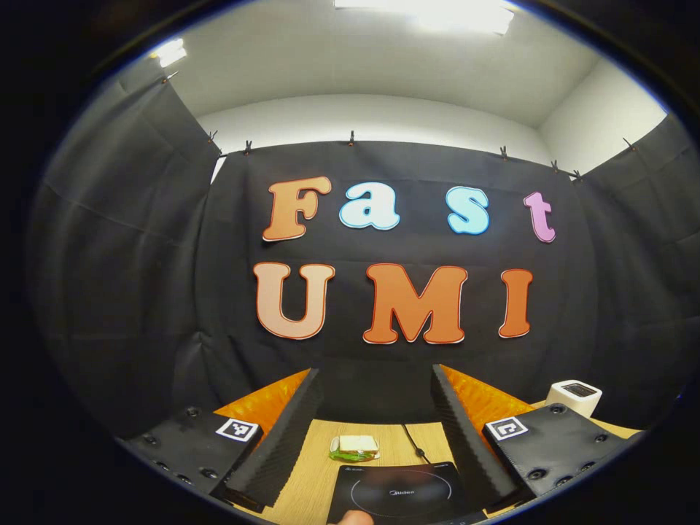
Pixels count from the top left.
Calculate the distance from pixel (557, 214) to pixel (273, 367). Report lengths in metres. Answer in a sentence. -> In the real scene, pixel (557, 214) and pixel (273, 367) are separated by 1.400 metres, point to point.
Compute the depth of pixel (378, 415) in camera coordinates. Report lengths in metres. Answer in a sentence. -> Pixel (378, 415) appears at a camera distance of 0.680 metres.
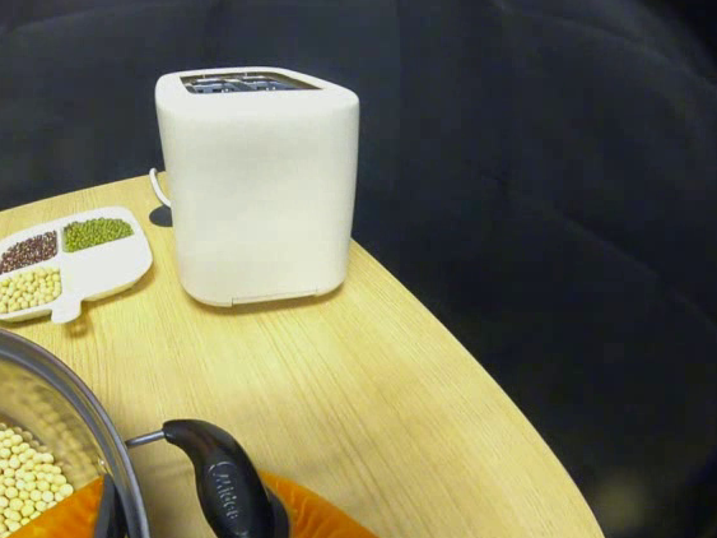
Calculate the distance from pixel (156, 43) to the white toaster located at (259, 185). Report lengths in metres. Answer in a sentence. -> In the real scene, pixel (156, 43) and the white toaster located at (259, 185) are separated by 0.433 metres, point to point.
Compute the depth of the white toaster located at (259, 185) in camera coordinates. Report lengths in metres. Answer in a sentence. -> The white toaster located at (259, 185) appears at a camera distance of 0.219 metres.
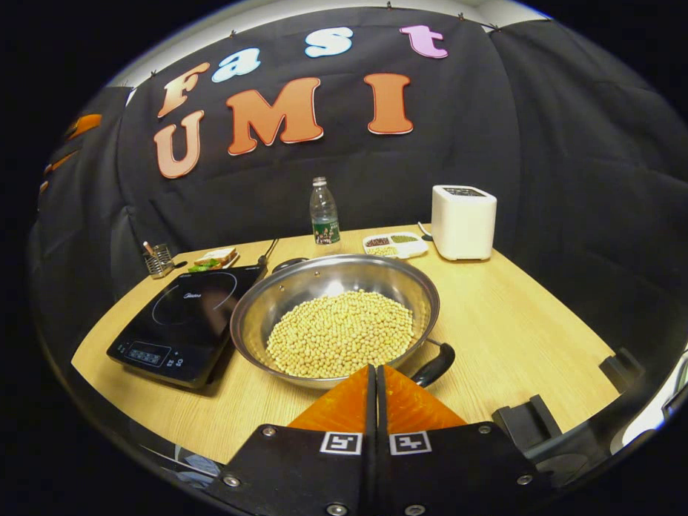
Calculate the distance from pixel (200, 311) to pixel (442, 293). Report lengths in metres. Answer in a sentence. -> In the real scene, pixel (200, 311) and pixel (442, 293) are separated by 0.414 metres, point to point.
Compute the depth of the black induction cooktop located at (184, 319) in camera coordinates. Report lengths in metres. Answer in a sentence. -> The black induction cooktop located at (184, 319) appears at a camera distance of 0.321 metres.
